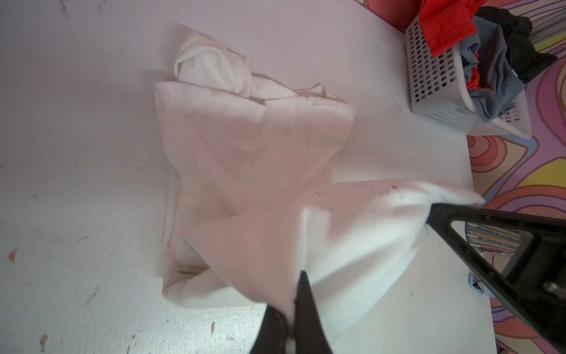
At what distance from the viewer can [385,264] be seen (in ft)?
0.42

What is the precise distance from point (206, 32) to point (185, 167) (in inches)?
6.11

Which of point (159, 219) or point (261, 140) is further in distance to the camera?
point (261, 140)

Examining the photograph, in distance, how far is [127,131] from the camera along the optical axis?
0.19 m

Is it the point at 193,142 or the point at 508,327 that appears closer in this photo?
the point at 193,142

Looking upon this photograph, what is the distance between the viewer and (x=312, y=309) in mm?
70

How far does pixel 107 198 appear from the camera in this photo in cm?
17.4

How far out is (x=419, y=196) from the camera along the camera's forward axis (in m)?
0.15

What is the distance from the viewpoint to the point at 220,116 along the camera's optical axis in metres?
0.23

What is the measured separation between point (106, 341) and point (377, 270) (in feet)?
0.72

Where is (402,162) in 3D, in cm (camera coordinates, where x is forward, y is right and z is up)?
(38.8, 23.2, 2.2)

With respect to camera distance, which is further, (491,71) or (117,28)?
(491,71)

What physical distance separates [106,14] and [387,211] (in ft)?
0.99

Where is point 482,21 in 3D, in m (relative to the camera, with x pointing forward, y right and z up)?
(0.426, 0.427, 0.307)

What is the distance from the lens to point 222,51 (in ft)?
0.79

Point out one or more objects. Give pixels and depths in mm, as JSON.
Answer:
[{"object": "cloth", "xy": [251, 147], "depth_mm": 243}]

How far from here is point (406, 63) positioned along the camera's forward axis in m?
0.44

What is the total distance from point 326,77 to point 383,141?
0.505 ft
